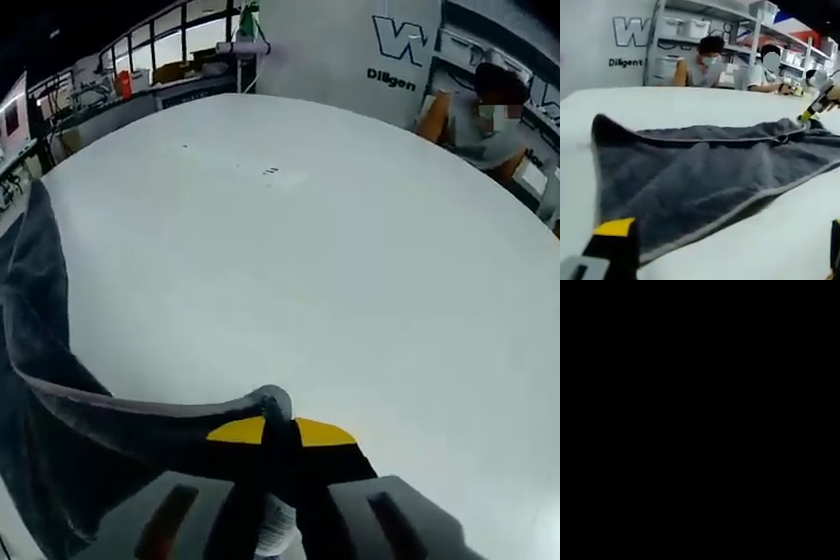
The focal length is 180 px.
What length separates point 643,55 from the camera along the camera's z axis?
2.843 m

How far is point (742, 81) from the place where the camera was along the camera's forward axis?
2.149 meters

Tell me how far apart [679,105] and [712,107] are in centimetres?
12.3

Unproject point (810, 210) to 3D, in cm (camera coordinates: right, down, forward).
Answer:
(13.5, 9.2, 18.8)

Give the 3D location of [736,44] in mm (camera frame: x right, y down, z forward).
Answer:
(695, -2048, 3469)

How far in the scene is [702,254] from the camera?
138mm

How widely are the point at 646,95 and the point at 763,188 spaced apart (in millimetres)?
733

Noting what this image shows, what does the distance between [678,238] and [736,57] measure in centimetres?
395.8

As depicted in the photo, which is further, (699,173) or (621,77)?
(621,77)

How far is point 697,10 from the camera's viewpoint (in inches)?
101.14

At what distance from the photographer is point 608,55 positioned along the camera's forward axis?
256.4 centimetres

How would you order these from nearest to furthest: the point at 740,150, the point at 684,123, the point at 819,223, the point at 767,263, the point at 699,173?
the point at 767,263
the point at 819,223
the point at 699,173
the point at 740,150
the point at 684,123

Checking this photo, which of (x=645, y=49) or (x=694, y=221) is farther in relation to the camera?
(x=645, y=49)

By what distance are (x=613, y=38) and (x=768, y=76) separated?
2.560 meters

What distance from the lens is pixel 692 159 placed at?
28.4cm

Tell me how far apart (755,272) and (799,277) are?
4.0 centimetres

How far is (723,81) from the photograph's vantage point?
253.0cm

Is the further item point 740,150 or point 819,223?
point 740,150

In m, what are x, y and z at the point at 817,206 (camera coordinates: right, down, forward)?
(0.152, 0.090, 0.193)

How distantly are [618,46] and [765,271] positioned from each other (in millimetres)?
3323

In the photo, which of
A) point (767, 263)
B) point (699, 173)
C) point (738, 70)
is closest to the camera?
point (767, 263)

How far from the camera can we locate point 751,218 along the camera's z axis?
7.16 inches

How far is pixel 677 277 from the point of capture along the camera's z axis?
115mm
